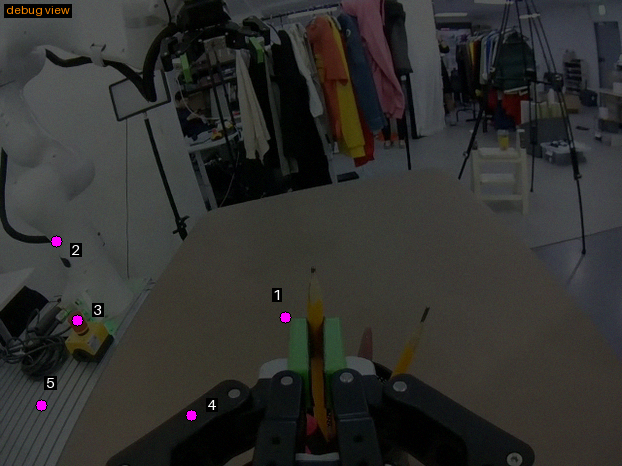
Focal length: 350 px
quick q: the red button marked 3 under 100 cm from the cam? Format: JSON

{"answer": true}

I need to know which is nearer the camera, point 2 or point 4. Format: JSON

{"answer": "point 4"}

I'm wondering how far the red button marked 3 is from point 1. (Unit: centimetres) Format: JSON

{"answer_cm": 48.6}

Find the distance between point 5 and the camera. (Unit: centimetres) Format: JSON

{"answer_cm": 51.0}

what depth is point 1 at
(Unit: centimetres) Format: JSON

{"answer_cm": 43.6}

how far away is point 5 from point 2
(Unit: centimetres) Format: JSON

{"answer_cm": 36.0}

